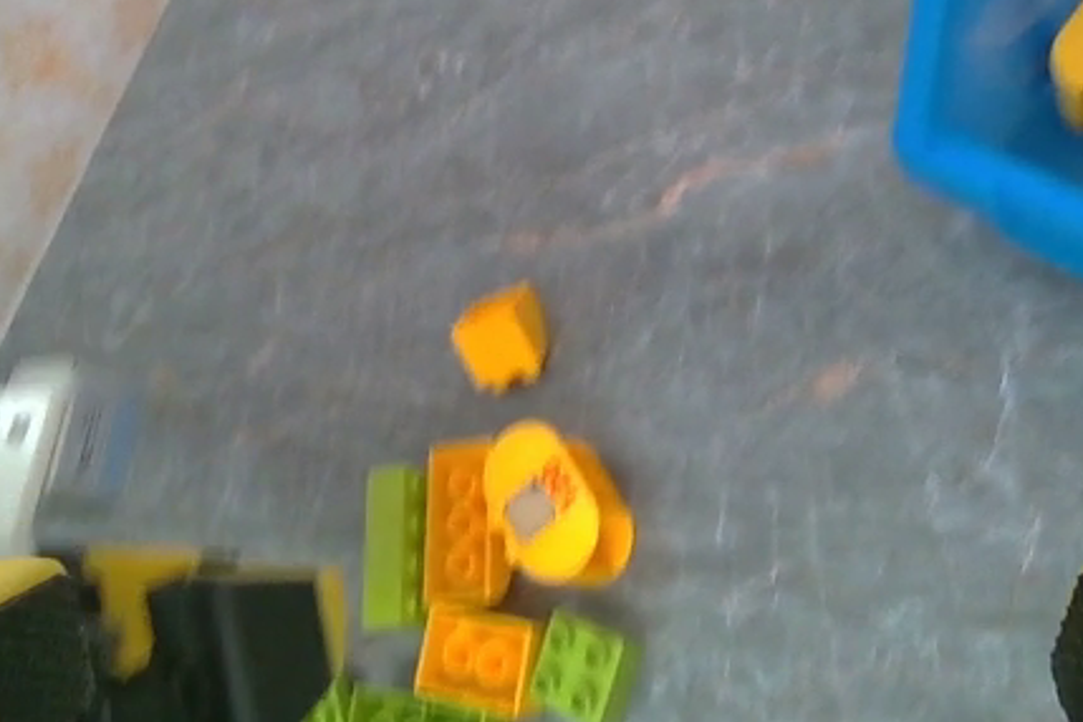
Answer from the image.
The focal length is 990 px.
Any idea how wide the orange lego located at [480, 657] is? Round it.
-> 3 cm.
